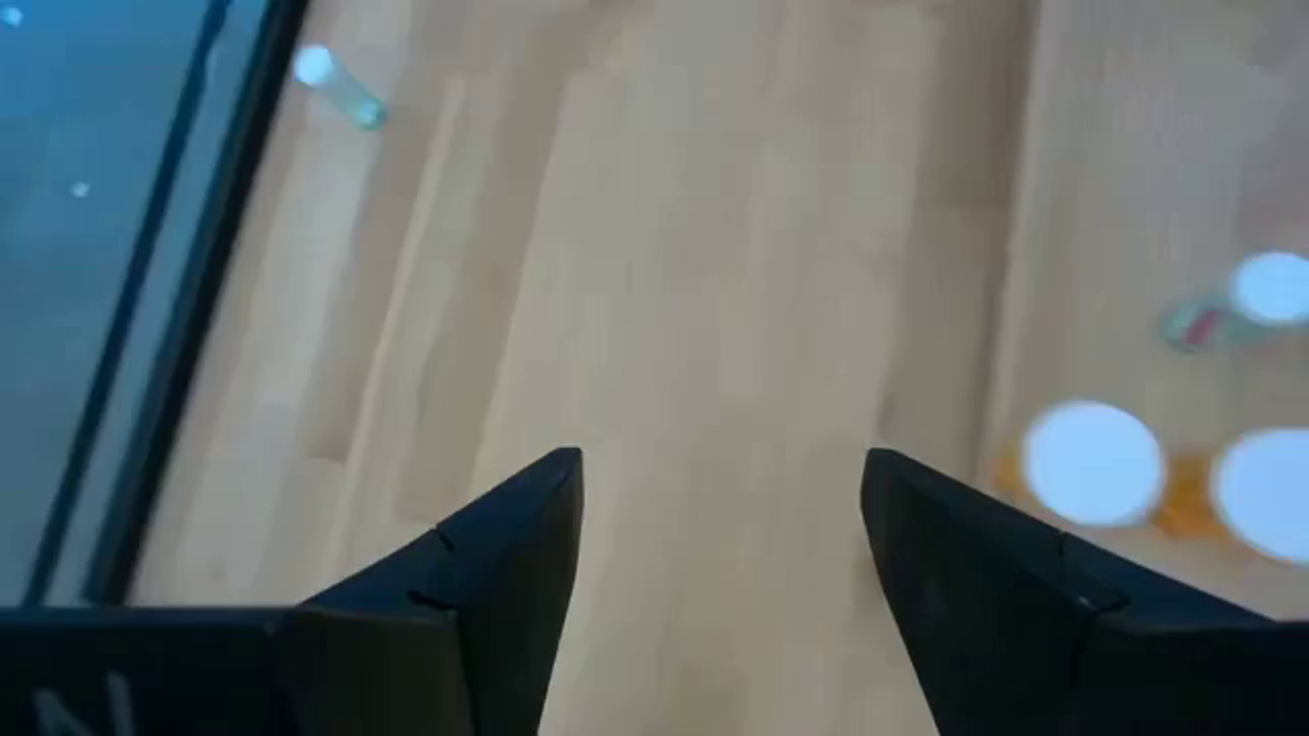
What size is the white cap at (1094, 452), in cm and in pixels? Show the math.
True size ≈ 4.4 cm
Edge pixels: (1094, 403), (1094, 524)
Apparent size = 524 - 403 = 121 px
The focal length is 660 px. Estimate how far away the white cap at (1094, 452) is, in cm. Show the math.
Distance = focal length * true size / apparent size = 660 * 4.4 / 121 = 24.0 cm
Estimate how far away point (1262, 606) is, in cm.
27.6
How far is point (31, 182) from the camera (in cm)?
185.2
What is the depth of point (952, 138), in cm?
38.8
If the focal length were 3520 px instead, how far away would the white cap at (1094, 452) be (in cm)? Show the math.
Distance = focal length * true size / apparent size = 3520 * 4.4 / 121 = 128.0 cm
